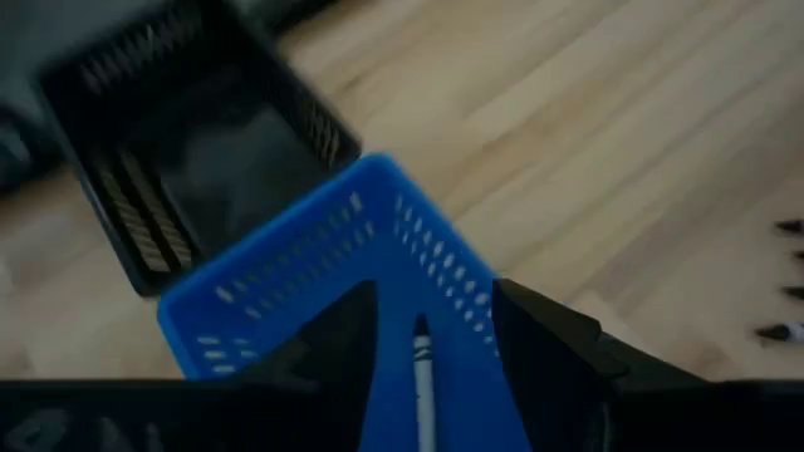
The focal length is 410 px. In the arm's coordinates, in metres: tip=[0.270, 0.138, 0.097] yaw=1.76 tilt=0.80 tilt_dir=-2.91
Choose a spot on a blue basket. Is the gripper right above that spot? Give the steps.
Blue basket: at (377, 263)
Spot straight below the gripper: (435, 356)
Offset right in the picture ≈ -0.030 m
Offset up in the picture ≈ 0.047 m
Picture right, in the arm's axes = (cos(yaw), sin(yaw)) = (cos(1.76), sin(1.76)) = (-0.188, 0.982)
Picture up, in the arm's axes = (-sin(yaw), cos(yaw)) = (-0.982, -0.188)
Move = offset right × picture right + offset up × picture up = -0.030 × (-0.188, 0.982) + 0.047 × (-0.982, -0.188) = (-0.041, -0.038) m
Target = tip + move = (0.270, 0.138) + (-0.041, -0.038) = (0.229, 0.100) m
Distance to move = √((-0.041)² + (-0.038)²) = 0.056 m
Lined up (within 0.02 m)? 0.056 ≥ 0.02, so no
